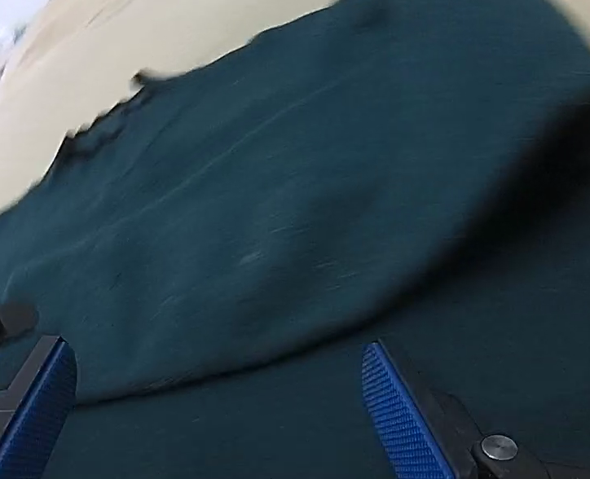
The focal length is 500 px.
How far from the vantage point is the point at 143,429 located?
184mm

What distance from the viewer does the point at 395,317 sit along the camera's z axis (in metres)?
0.161

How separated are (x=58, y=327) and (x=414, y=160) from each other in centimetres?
19.5

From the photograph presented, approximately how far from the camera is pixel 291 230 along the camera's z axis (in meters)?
0.192

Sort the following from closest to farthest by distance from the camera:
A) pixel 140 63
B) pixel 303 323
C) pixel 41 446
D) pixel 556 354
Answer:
pixel 41 446 < pixel 556 354 < pixel 303 323 < pixel 140 63

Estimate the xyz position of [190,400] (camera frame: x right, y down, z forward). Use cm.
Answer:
(-3.8, 6.1, 18.2)

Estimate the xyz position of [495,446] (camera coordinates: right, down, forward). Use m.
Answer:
(0.035, 0.035, 0.076)

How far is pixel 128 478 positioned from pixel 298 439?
7.4 centimetres

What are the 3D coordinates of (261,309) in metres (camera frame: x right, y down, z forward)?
(-0.012, 0.026, 0.182)

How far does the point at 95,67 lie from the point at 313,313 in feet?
1.470

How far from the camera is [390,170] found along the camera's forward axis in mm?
184

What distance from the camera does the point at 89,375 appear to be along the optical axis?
0.211 metres

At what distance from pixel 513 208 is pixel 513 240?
1.2 centimetres

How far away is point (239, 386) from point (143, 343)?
54 millimetres

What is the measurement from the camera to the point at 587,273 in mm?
132

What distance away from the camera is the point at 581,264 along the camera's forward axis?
13.5cm

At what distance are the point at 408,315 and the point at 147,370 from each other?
0.106m

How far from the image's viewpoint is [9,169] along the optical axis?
0.474 meters

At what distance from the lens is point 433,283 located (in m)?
0.160

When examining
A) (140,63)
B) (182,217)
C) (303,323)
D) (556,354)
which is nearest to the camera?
(556,354)

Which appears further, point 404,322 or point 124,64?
point 124,64

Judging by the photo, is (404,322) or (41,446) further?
(404,322)

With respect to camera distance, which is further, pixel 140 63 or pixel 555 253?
pixel 140 63
